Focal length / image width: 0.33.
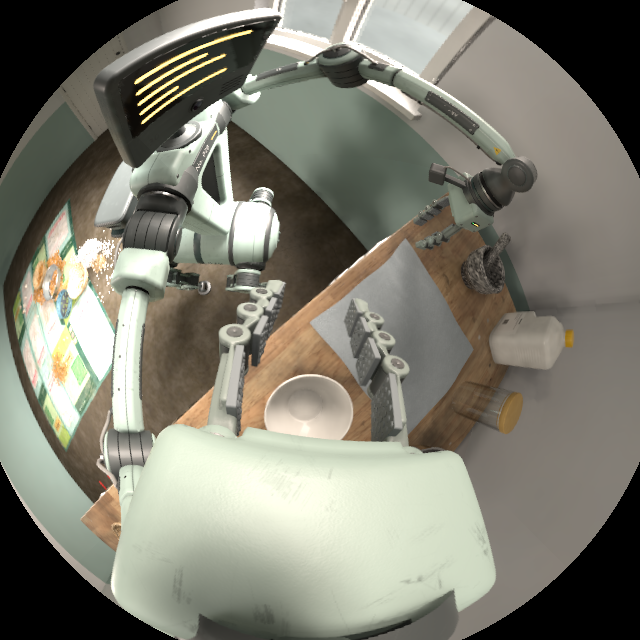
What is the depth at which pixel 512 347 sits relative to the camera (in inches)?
16.23

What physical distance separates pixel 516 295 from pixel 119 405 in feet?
4.034

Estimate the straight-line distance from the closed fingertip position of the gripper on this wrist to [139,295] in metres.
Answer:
0.270

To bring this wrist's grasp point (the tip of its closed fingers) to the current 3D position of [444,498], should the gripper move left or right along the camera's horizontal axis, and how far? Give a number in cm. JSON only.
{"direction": "right", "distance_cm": 3.2}

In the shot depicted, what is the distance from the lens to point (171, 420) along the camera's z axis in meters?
1.093

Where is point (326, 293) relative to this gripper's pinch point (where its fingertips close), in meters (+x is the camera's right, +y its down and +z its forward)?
(0.015, -0.046, 0.255)

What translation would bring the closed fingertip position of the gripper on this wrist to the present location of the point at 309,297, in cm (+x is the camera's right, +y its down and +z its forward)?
(-6.3, -13.7, 117.2)

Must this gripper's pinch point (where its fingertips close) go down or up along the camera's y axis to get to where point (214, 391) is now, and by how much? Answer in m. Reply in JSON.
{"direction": "down", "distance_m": 0.031}

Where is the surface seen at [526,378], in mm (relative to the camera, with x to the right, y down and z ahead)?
(677, 192, 435)

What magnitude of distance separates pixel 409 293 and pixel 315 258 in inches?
38.85

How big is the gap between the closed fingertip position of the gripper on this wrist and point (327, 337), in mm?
254

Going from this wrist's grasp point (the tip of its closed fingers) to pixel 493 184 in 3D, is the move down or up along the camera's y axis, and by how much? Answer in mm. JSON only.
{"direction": "up", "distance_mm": 173}

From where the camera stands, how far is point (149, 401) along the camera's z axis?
1064mm

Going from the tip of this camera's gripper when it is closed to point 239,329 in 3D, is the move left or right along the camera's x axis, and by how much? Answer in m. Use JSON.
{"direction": "left", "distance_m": 0.034}

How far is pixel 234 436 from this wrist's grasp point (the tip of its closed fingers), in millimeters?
109

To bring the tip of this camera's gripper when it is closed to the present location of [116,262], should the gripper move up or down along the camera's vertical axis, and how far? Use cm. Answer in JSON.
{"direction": "up", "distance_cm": 8.8}

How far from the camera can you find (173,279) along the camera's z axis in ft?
2.397

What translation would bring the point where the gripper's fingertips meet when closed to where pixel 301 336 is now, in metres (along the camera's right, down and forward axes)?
(-0.032, 0.035, 0.242)

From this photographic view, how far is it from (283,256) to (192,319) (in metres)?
0.712

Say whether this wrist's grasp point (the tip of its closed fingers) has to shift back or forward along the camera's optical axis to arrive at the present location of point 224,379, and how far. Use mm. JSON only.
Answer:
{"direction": "back", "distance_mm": 83}
